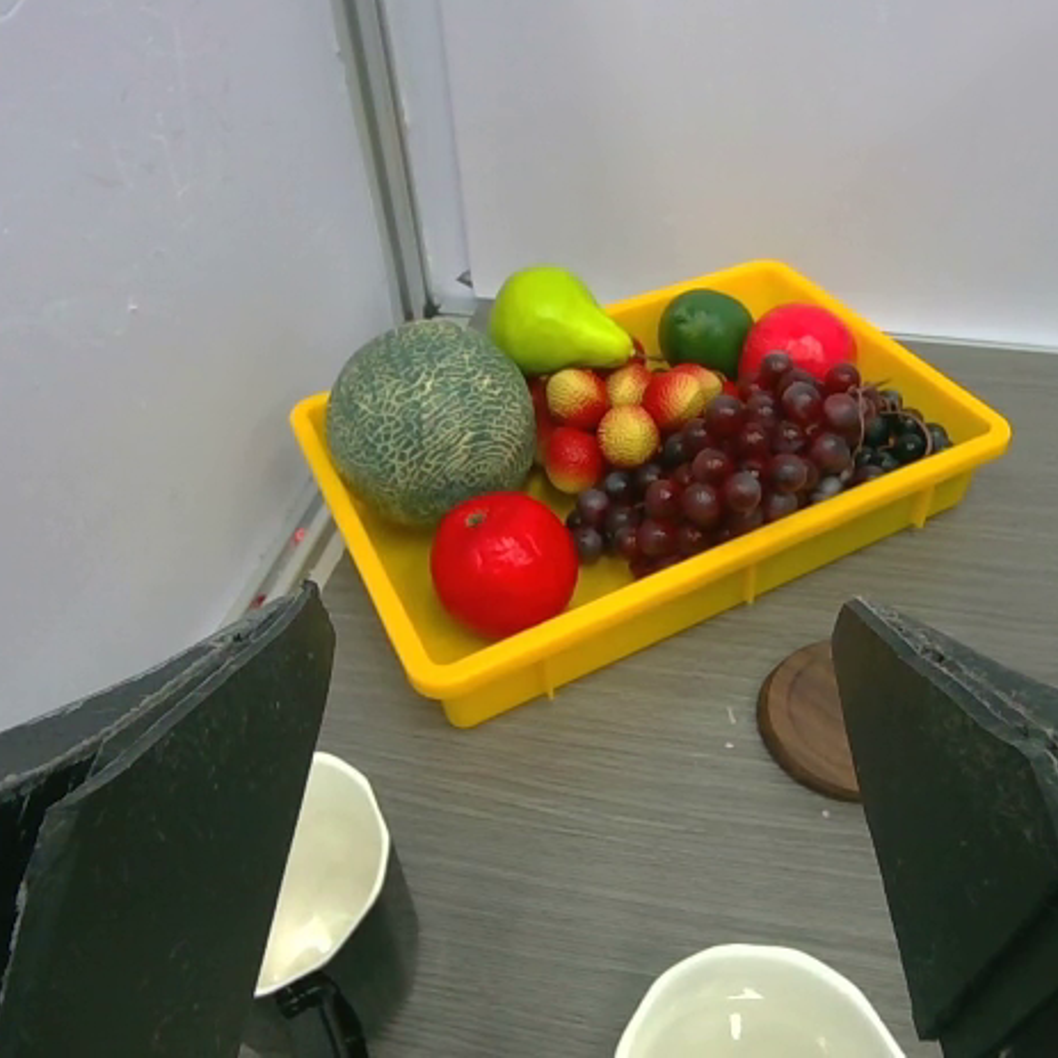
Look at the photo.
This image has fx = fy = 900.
Determine whether the netted green melon at (430, 412) is wider than 0.3 m.
=> No.
Give an estimate of the distance between the round brown coaster at (800, 714) and the netted green melon at (430, 412). Use metres.
=> 0.243 m.
The dark mug at (334, 983) — depth, in metres?
=> 0.284 m.
